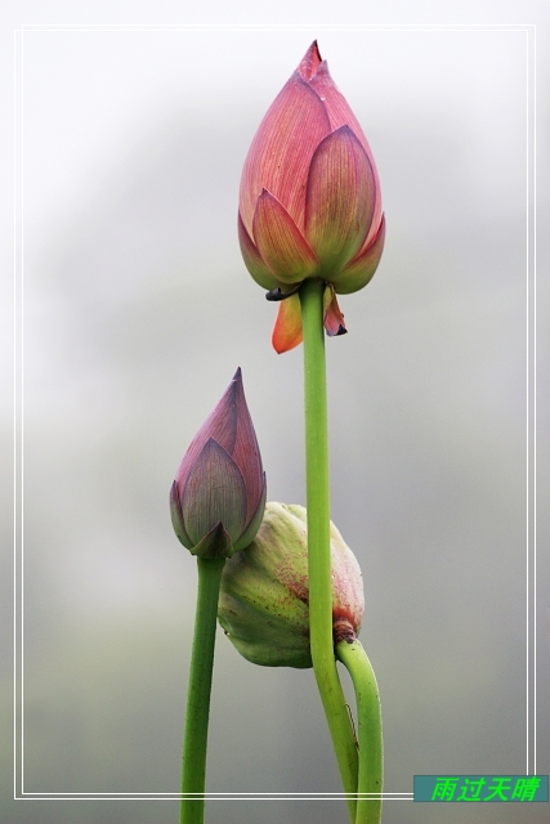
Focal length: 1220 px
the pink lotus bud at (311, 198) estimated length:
11 centimeters
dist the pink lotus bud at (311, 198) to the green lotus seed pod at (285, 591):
16 centimeters
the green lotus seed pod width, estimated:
7 centimeters
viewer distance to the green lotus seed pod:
49 centimeters
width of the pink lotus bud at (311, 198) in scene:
5 centimeters
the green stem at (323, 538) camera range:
47 centimeters
